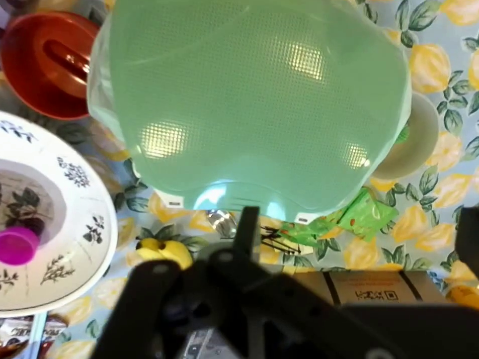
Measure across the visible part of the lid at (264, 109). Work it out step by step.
Real size ~ 28.0 cm
Opposite edges: (116, 109), (409, 109)
Apparent size = 409 - 116 = 293 px
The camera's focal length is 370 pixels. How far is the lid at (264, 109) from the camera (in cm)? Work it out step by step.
Depth = focal length * real size / apparent size = 370 * 28.0 / 293 = 35.4 cm
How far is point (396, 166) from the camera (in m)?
0.636
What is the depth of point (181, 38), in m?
0.306
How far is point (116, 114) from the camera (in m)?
0.321
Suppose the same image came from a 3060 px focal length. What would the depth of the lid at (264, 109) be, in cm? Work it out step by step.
Depth = focal length * real size / apparent size = 3060 * 28.0 / 293 = 292.4 cm
